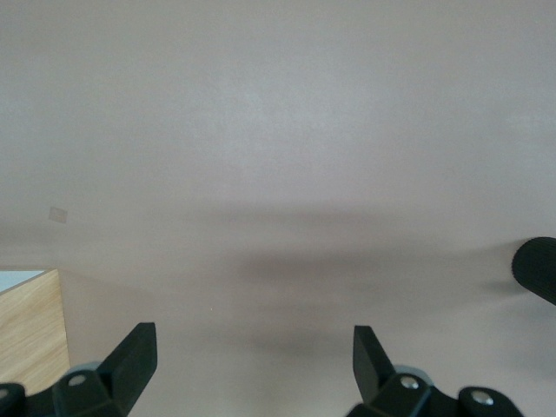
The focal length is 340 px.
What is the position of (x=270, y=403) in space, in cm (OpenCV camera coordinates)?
(-1.7, 35.2, 60.7)

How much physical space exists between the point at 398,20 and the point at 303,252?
38.7 centimetres

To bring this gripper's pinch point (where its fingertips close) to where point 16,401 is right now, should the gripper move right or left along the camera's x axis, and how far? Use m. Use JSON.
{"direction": "left", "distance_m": 0.072}

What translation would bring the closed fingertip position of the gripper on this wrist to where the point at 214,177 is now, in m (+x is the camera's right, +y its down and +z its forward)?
(-0.096, -0.112, 0.381)

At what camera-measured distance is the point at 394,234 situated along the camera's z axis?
1.820ft

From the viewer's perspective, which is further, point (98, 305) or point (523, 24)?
point (98, 305)

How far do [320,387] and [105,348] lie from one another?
390 millimetres

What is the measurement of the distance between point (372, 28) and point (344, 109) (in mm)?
125

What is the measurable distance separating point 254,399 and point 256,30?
0.624 m

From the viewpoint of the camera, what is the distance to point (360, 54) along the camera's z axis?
0.510m

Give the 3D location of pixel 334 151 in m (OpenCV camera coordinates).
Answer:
(0.085, -0.093, 0.535)

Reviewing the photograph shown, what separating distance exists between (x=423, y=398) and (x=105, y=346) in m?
0.638

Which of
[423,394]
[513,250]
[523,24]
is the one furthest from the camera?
[513,250]

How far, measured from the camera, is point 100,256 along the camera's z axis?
56.9 centimetres

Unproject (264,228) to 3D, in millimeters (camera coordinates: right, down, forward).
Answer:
(-26, 30, 556)

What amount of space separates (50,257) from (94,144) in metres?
0.211

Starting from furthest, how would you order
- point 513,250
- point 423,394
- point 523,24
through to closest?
point 513,250, point 523,24, point 423,394

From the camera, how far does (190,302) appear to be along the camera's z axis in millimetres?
579

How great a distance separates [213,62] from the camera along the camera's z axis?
0.516 m

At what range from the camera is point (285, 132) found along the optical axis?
0.531 m

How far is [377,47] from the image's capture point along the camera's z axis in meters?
0.508

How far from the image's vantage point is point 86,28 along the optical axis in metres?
0.511

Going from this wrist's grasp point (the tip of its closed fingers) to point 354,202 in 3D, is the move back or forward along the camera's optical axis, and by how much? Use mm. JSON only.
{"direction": "forward", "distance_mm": 384}

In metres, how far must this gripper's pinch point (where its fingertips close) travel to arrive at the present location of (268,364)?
0.482

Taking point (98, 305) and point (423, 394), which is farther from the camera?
point (98, 305)

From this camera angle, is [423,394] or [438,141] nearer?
[423,394]

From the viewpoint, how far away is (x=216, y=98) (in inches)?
20.65
